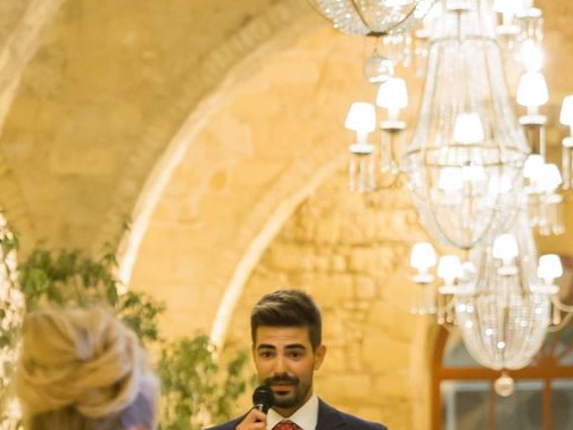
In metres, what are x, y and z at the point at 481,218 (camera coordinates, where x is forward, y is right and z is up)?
(12.39, 1.01, -0.02)

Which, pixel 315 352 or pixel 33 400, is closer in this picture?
pixel 33 400

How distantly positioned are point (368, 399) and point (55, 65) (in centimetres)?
801

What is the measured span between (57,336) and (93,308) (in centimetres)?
14

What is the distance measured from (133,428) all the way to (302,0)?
11.1 m

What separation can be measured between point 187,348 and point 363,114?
62.3 inches

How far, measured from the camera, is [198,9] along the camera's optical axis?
1402cm

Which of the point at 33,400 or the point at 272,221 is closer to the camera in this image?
the point at 33,400

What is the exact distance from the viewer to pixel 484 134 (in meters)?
11.6

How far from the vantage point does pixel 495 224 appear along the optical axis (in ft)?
40.9

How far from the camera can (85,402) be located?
2.81 metres

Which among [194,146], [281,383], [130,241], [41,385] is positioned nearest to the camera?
[41,385]

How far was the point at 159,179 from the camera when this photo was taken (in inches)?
547

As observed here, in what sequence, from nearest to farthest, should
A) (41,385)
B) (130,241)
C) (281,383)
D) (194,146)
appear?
(41,385)
(281,383)
(130,241)
(194,146)

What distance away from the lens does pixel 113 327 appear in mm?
2885

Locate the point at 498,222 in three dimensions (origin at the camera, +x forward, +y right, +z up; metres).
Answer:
(12.46, 1.10, -0.04)

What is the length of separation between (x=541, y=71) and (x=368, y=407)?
428 cm

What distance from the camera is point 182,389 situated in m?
12.5

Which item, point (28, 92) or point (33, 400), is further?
point (28, 92)

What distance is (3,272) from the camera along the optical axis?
1374 cm

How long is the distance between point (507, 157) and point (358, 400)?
10.2 metres

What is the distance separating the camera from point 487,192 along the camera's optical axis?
12197 mm

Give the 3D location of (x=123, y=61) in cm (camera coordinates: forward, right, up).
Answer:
(1408, -96, 90)
